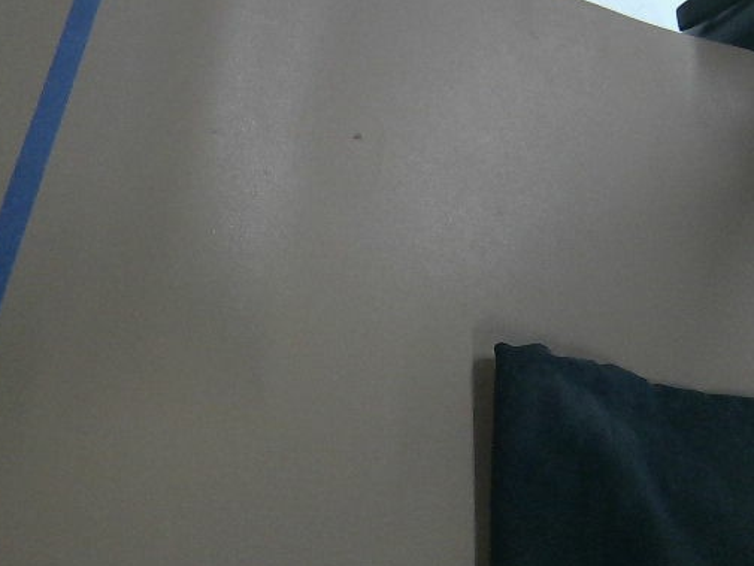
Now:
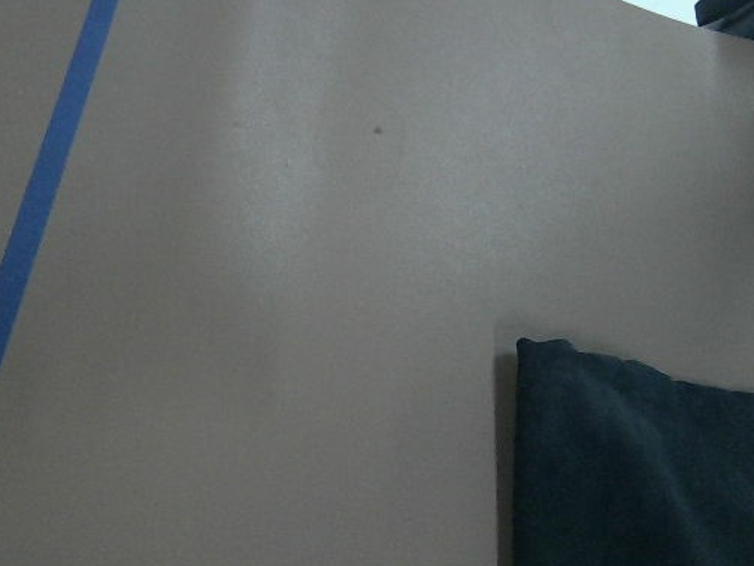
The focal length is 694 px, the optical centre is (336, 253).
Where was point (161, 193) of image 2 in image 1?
[140, 200]
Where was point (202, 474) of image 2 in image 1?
[179, 479]
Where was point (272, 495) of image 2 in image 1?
[250, 500]
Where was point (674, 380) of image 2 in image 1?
[651, 383]
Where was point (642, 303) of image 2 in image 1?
[620, 307]
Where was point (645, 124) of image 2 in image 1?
[624, 129]
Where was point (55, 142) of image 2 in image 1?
[34, 150]
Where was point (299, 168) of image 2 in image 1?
[278, 174]
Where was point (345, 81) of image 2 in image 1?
[325, 88]
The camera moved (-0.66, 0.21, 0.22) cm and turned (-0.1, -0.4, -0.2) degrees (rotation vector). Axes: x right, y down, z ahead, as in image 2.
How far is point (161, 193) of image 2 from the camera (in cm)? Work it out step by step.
Match in image 1: (140, 200)
Lens distortion: small
Without the rotation = (140, 200) rotated by (0.1, 0.4, 0.2) degrees = (145, 198)
Disparity in x = 145 - 161 = -16 px
Pixels from centre = 145 - 336 = -191 px
Depth = (focal length * move right - pixels from centre * move ahead) / disparity = (694 * (-0.66) - (-191) * 0.22) / (-16) = (-458.04 - (-42.02)) / (-16) = -416.02 / (-16) = 26.0 cm
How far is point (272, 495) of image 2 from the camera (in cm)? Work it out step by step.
Match in image 1: (250, 500)
Lens distortion: small
Without the rotation = (250, 500) rotated by (0.1, 0.4, 0.2) degrees = (254, 498)
Disparity in x = 254 - 272 = -18 px
Pixels from centre = 254 - 336 = -82 px
Depth = (focal length * move right - pixels from centre * move ahead) / disparity = (694 * (-0.66) - (-82) * 0.22) / (-18) = (-458.04 - (-18.04)) / (-18) = -440 / (-18) = 24.4 cm
